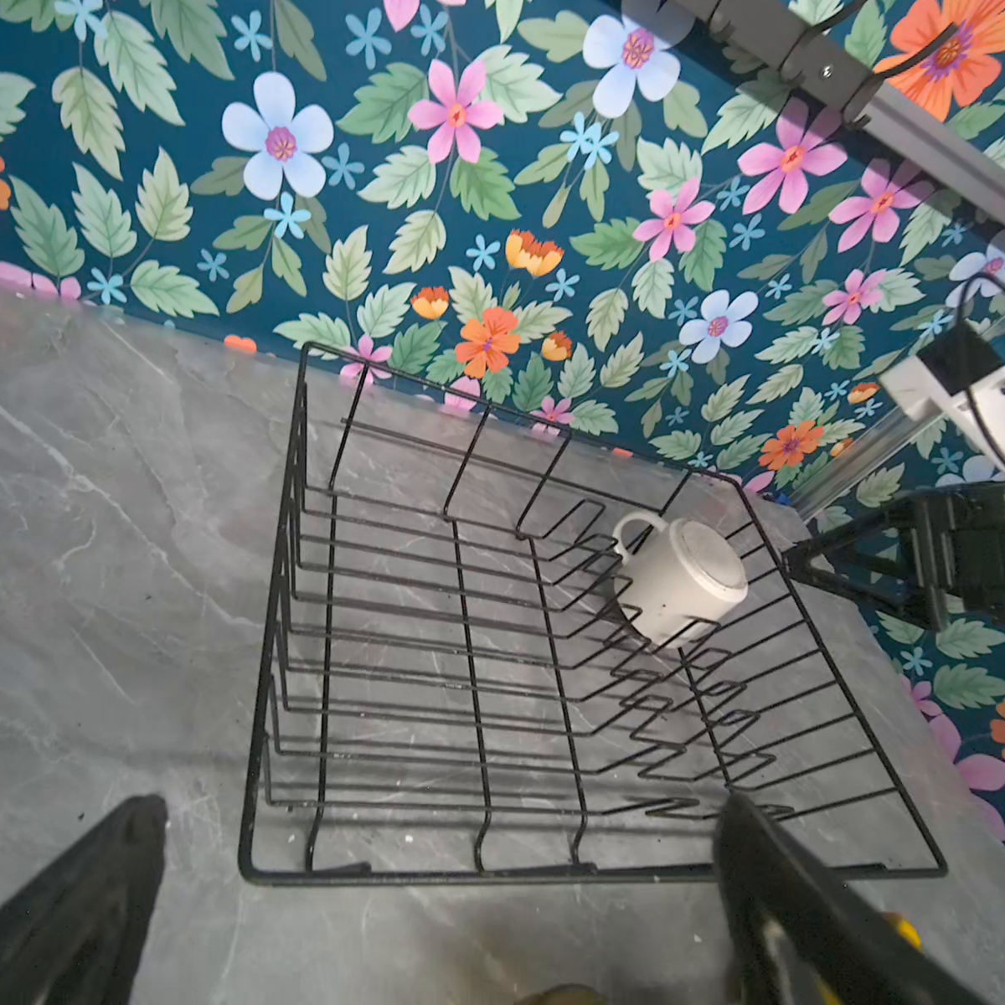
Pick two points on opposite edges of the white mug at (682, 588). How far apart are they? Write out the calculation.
Real span ≈ 10.4 cm
Edges: (676, 518), (687, 643)
Span in pixels = √((687 − 676)² + (643 − 518)²) = 125 px
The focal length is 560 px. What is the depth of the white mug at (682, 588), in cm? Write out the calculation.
Depth = focal length × real span / span in pixels = 560 × 10.4 / 125 = 46.6 cm
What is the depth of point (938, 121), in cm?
48.4
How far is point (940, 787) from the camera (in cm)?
60.0
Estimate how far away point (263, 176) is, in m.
0.487
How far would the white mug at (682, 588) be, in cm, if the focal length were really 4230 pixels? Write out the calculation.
Depth = focal length × real span / span in pixels = 4230 × 10.4 / 125 = 351.9 cm
